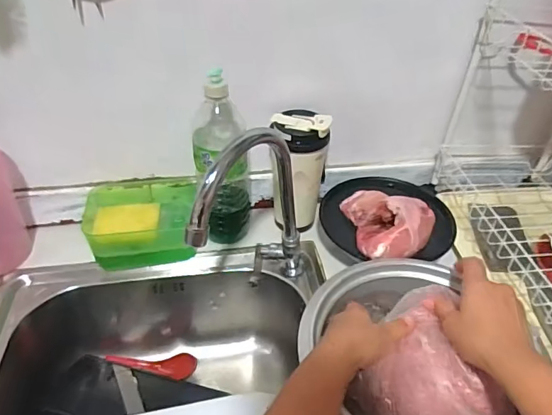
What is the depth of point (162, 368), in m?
0.71
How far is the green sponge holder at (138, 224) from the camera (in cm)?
70.1
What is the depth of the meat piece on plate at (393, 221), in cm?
62.6
